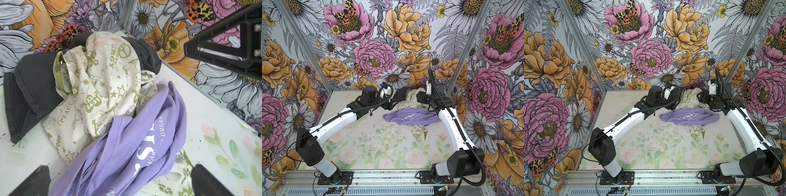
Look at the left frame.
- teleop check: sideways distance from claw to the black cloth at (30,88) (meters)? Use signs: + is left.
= +0.21
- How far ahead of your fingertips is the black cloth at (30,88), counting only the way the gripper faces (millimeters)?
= 279
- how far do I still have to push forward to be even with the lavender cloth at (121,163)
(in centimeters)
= 15
